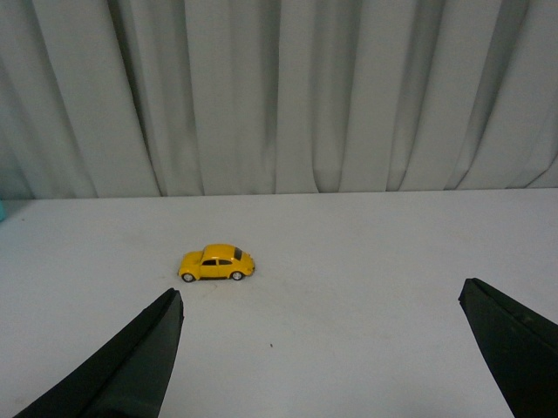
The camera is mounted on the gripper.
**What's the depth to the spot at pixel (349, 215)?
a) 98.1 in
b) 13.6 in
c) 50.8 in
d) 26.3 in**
d) 26.3 in

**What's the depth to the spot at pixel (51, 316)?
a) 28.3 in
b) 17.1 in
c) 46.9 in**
b) 17.1 in

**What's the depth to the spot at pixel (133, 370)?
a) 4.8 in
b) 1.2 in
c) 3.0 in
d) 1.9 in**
c) 3.0 in

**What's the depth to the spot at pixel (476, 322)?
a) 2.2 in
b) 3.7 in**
b) 3.7 in

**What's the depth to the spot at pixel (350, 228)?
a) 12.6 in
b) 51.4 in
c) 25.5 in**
c) 25.5 in

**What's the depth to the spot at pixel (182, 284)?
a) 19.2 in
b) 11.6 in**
a) 19.2 in

